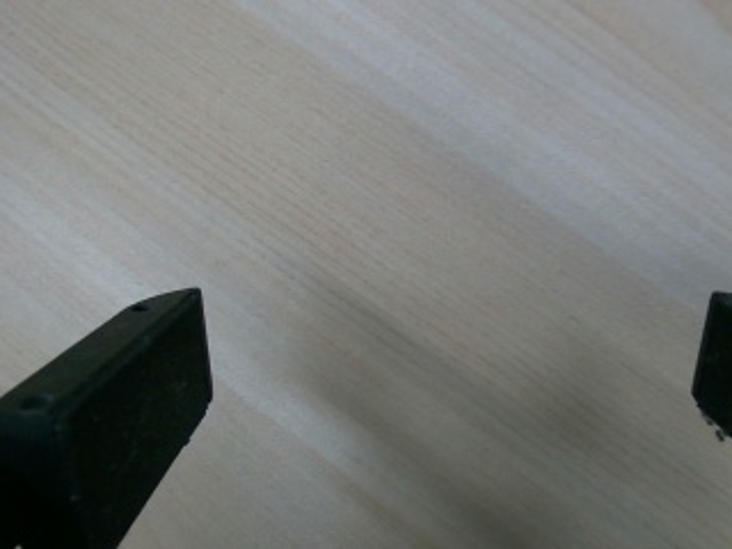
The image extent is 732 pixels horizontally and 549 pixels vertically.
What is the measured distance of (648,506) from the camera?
11.6 cm

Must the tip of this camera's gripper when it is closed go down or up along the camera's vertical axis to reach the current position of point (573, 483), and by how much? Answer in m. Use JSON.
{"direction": "down", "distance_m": 0.046}

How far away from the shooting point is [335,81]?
0.435 ft

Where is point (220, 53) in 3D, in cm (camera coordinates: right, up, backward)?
(-3.9, 6.0, -13.7)

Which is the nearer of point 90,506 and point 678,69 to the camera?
point 90,506

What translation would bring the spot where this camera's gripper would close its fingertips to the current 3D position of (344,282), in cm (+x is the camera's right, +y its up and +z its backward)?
(-2.3, 0.4, -1.8)

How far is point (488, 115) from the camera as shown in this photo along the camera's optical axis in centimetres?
12.7

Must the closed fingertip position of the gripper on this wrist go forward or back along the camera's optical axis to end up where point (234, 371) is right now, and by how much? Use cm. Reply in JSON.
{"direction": "forward", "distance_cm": 2.0}

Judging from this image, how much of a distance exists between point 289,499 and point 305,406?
24 millimetres

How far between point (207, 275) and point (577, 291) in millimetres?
96

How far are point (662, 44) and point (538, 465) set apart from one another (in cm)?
11.2

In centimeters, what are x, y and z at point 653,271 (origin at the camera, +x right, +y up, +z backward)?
(7.2, 0.1, -11.9)

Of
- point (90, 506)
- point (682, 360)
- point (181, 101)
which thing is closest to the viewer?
point (90, 506)

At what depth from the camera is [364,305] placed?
12.8 cm

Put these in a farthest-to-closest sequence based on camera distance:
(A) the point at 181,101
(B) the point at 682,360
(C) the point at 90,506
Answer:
(A) the point at 181,101 > (B) the point at 682,360 > (C) the point at 90,506

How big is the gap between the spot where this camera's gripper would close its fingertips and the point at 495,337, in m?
0.021

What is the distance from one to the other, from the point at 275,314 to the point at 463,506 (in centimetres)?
6.8

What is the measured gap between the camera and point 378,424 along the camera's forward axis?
12.6 cm

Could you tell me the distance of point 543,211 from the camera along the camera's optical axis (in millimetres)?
124

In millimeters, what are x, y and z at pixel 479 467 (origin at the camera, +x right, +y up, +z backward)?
(28, -48, -122)

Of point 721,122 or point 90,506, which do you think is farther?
point 721,122

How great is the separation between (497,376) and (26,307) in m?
0.126

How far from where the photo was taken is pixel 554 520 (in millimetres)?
119

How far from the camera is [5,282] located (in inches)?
5.56

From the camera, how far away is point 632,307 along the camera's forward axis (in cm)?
11.9

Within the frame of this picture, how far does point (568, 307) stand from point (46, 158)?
0.474ft

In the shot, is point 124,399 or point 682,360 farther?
point 682,360
